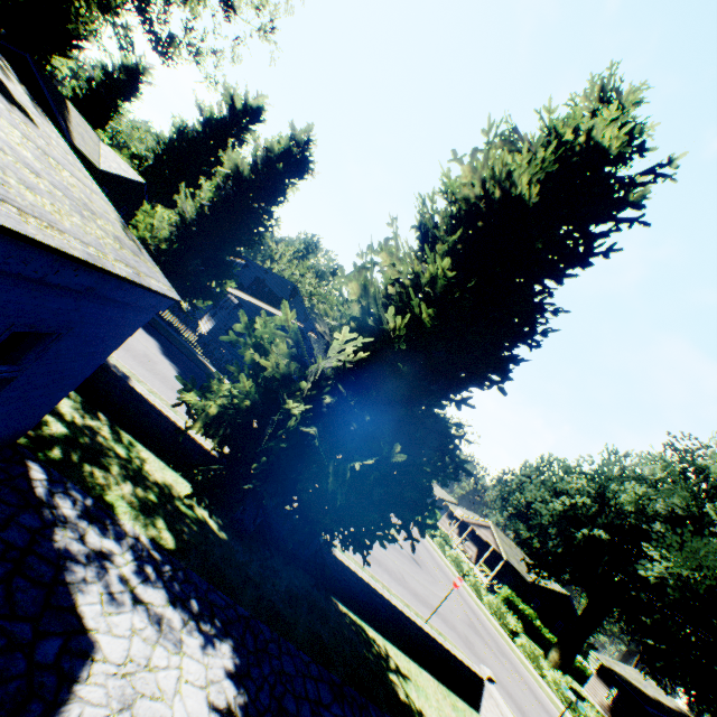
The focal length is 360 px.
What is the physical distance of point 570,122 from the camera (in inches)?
362

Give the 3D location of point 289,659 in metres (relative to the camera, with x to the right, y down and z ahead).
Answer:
(-1.29, 5.65, 6.73)

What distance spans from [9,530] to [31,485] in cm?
97

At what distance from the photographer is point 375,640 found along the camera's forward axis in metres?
10.1

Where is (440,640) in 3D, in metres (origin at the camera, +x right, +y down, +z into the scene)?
(2.70, 9.25, 11.77)

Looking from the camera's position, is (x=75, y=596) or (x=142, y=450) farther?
(x=142, y=450)

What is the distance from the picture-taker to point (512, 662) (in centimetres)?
2200

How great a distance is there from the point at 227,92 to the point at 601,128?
48324mm

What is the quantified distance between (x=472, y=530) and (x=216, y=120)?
66667mm

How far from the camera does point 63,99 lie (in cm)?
2877

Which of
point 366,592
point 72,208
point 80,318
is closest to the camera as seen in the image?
point 72,208

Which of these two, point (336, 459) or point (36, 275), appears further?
point (336, 459)

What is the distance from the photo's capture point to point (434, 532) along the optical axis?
1674 inches

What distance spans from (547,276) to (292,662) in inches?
380

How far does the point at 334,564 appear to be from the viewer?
10734 millimetres

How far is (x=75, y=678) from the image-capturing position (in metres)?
3.86

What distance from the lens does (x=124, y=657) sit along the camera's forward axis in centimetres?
444

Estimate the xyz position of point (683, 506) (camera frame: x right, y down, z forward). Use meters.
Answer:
(25.04, 11.42, 27.58)

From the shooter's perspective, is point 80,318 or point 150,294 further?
point 150,294

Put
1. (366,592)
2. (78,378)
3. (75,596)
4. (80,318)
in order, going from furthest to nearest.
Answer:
(366,592), (78,378), (75,596), (80,318)

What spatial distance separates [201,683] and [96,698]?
150 cm

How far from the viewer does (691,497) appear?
27.8m

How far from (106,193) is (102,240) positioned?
39.8m
